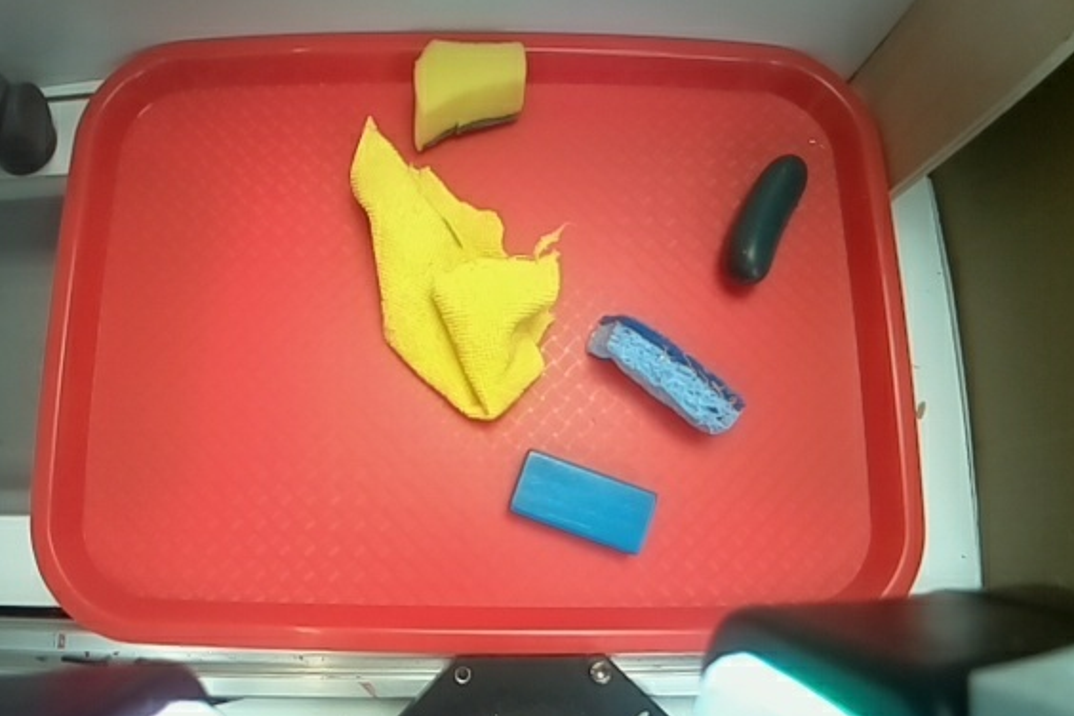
The physical width of the plastic pickle at (764, 218) comes out to 2.5 centimetres.
A grasp on the blue sponge at (665, 376) requires a jaw opening of about 2.3 centimetres.
From the image, the width of the yellow sponge at (469, 88) is estimated at 5.4 centimetres.
The width across the blue block at (579, 501) works out to 2.9 centimetres.
The length of the blue block at (579, 501) is about 6.0 centimetres.
From one end to the other, the blue sponge at (665, 376) is roughly 7.3 centimetres.
